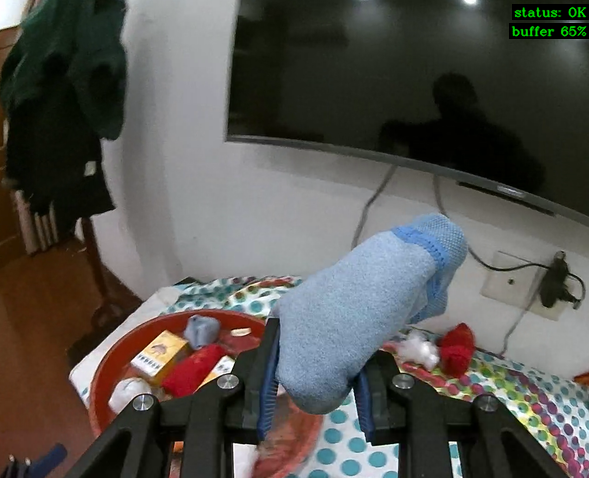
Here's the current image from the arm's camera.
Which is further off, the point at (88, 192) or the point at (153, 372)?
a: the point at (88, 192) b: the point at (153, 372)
a: the point at (88, 192)
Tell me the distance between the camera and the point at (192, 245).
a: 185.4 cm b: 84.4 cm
b: 84.4 cm
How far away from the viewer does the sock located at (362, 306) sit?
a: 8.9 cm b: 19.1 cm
a: 8.9 cm
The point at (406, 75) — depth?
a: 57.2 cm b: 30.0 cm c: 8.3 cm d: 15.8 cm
b: 30.0 cm
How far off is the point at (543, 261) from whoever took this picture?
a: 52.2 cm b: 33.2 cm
b: 33.2 cm
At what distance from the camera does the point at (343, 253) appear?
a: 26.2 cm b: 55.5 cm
b: 55.5 cm
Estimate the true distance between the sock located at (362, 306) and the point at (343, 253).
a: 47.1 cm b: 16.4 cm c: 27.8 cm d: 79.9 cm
a: 47.1 cm
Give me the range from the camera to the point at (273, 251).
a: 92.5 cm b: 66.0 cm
b: 66.0 cm
